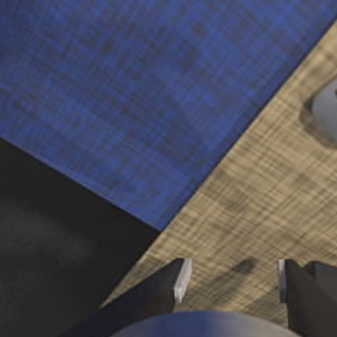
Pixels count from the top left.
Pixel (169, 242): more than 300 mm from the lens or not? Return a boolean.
false
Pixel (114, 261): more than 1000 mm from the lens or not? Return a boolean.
false
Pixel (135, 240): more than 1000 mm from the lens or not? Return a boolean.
false
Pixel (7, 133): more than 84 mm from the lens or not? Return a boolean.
true
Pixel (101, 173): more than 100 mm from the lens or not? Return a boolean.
true
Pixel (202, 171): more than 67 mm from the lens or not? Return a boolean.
true
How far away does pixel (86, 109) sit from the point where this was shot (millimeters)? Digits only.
122
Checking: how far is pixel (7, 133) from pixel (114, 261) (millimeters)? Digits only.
400
